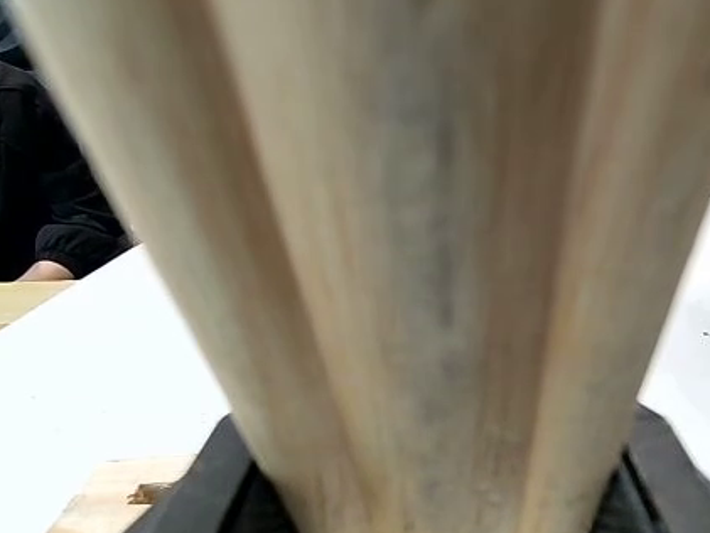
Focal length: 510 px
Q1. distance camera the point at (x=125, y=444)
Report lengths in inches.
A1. 11.5 in

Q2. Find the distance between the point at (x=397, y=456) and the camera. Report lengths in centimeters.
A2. 5.8 cm

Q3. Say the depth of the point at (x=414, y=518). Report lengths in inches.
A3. 2.5 in

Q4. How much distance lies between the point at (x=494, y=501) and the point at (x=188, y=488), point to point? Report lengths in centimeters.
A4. 3.8 cm

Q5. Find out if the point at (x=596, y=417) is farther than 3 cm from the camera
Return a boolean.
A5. True

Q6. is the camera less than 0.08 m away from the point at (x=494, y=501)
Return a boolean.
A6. True

